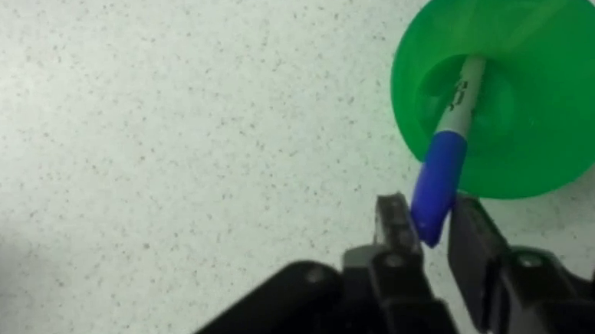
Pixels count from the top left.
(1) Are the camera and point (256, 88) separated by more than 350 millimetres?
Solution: no
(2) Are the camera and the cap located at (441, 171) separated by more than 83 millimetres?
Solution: yes
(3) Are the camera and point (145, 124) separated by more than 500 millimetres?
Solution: no
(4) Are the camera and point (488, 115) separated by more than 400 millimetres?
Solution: no
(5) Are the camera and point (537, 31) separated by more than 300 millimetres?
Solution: no
